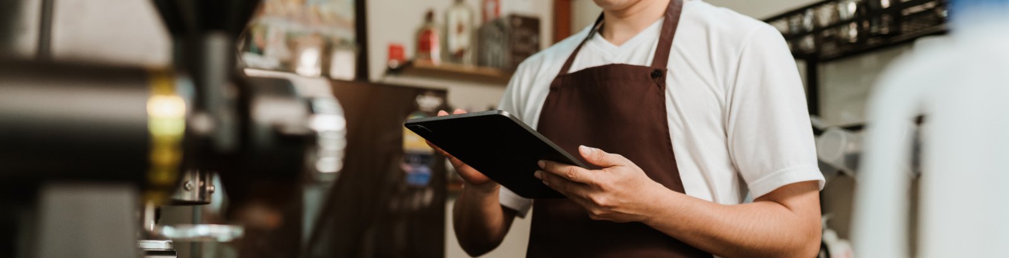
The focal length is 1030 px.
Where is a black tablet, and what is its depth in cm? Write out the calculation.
Location: (495, 148)
Endpoints: (408, 120), (584, 167)
Apparent span = √((584 - 408)² + (167 - 120)²) = 182 px
Actual span ≈ 22.2 cm
Depth = focal length × actual span / apparent span = 1030 × 22.2 / 182 = 125.6 cm
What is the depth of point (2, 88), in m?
0.78
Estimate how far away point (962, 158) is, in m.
0.97
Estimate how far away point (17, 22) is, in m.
0.93
